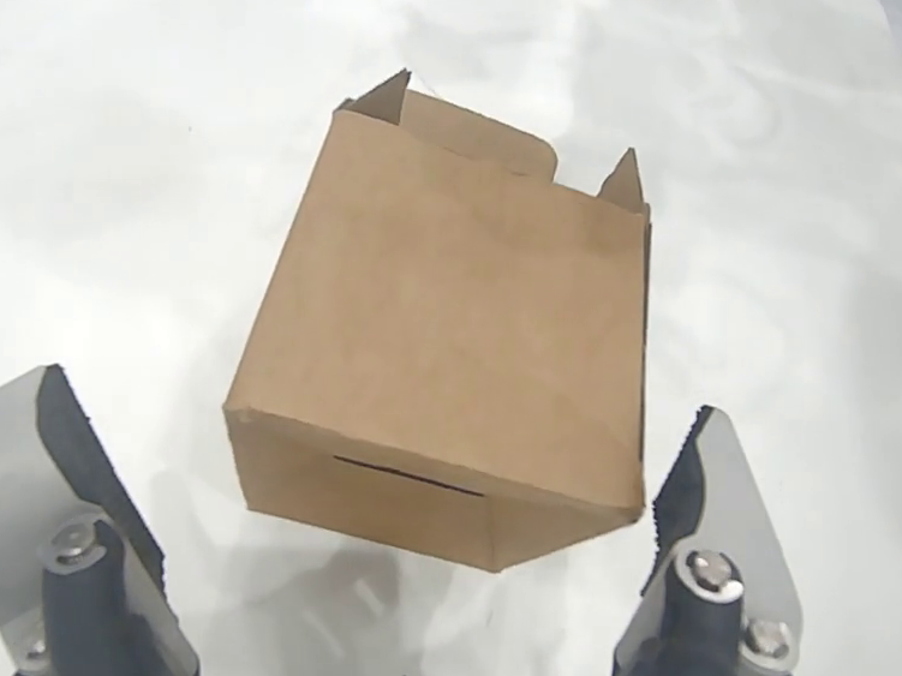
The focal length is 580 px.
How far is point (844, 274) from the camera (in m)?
0.280
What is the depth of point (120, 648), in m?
0.067
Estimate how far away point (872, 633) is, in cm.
20.1
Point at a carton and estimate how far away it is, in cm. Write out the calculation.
Position in the image: (453, 318)
Edge pixels: (274, 271), (644, 400)
Apparent size = √((644 − 274)² + (400 − 271)²) = 392 px
Physical size ≈ 8.1 cm
Depth = focal length × physical size / apparent size = 580 × 8.1 / 392 = 12.0 cm
